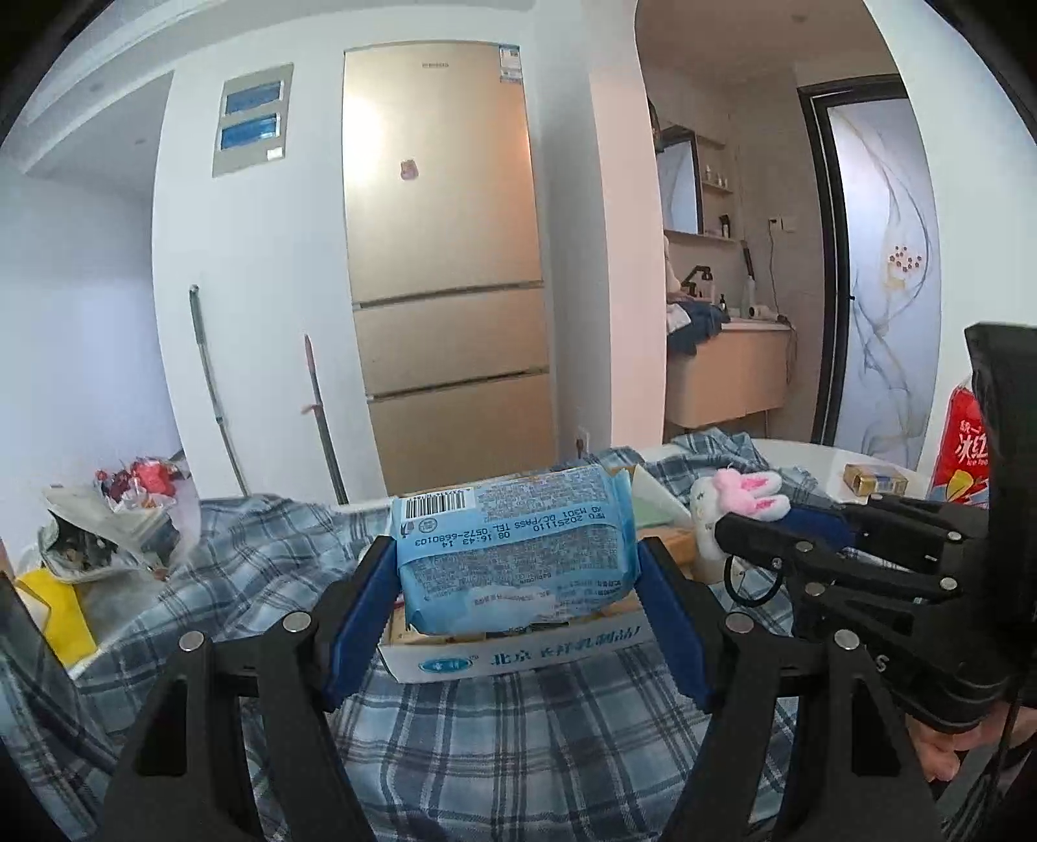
**Question:** Teleop here, how wide is the blue soft pack seen at (x=545, y=548) so I can set the jaws?
**Answer:** About 4.6 cm

**Question:** Depth-wise, the blue soft pack seen at (x=545, y=548) or the box seen at (x=415, y=659): which comes first?
**Answer:** The blue soft pack

**Question:** Judging from the image, how far is the blue soft pack seen at (x=545, y=548) from the box seen at (x=415, y=659)?
**Answer:** About 14.3 cm

